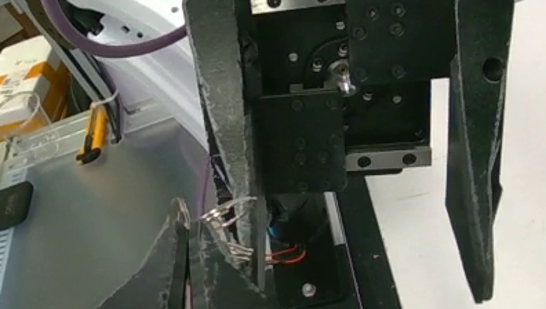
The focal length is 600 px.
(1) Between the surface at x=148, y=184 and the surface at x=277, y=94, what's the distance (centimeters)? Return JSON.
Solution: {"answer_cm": 55.6}
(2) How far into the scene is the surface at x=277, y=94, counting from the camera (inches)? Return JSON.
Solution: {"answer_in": 10.8}
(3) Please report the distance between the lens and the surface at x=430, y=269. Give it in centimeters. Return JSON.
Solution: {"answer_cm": 60.2}
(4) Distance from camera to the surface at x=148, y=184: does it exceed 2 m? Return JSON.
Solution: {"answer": false}
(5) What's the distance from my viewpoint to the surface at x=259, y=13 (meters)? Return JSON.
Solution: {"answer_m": 0.257}
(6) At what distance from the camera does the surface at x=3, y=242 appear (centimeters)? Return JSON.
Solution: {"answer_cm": 82.2}
